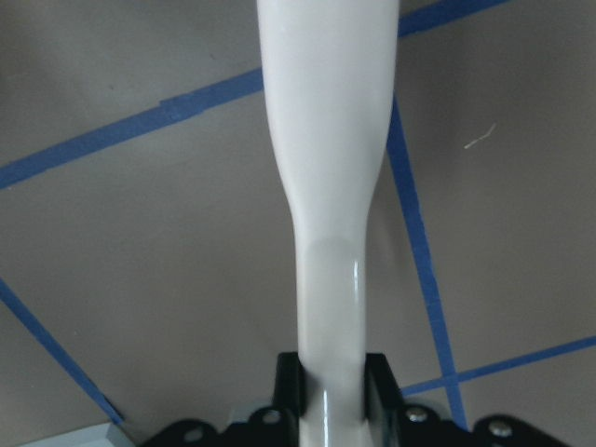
Q: Work out how far the spot at 41,392 is from the spot at 116,347. Report lengths in cm.
A: 7.2
Q: Pick the nearer of the spot at 116,347 and the spot at 90,154.
A: spot at 90,154
Q: What's the depth of the spot at 417,37 in this frame in cm?
A: 19.6
Q: Along the viewing direction, how far away is the spot at 250,142 in cm?
A: 21.5
Q: What's the distance between the spot at 11,414 and the spot at 321,146 in cm?
A: 31.9
Q: Does the gap between the lens and the spot at 41,392 exceed 50 centimetres?
A: No.
Q: Distance of the spot at 321,146 from the lens in cm?
A: 12.8
